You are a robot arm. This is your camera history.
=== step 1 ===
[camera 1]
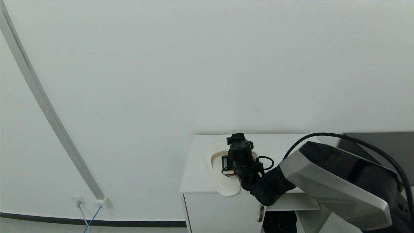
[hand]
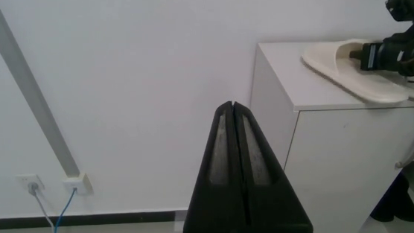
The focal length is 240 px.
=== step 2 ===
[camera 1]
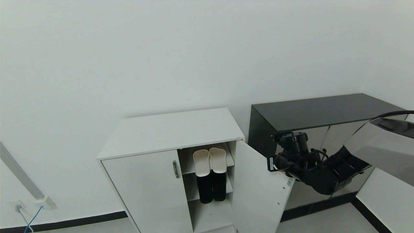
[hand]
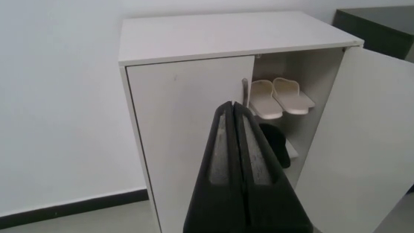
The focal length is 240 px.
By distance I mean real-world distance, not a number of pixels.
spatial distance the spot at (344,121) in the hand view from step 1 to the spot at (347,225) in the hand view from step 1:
341 millimeters.
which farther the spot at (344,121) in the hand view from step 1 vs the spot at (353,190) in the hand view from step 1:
The spot at (353,190) in the hand view from step 1.
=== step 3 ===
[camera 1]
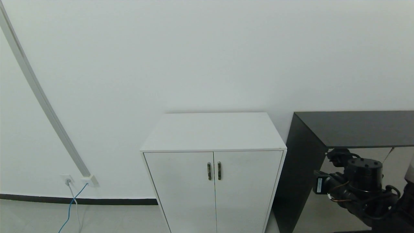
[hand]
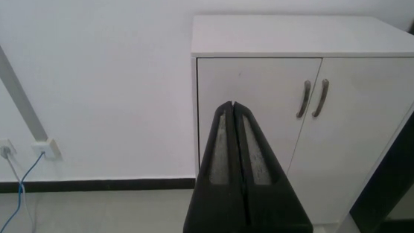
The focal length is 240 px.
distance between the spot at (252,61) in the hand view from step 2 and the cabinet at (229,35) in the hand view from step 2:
81 millimeters.
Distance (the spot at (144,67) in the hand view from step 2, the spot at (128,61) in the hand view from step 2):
25 millimeters.
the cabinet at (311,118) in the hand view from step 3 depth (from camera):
516 millimeters.
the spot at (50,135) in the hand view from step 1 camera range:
645 millimeters.
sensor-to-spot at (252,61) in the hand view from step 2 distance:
442 millimeters.
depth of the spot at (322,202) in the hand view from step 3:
714 millimeters.
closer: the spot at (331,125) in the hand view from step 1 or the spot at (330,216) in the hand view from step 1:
The spot at (331,125) in the hand view from step 1.
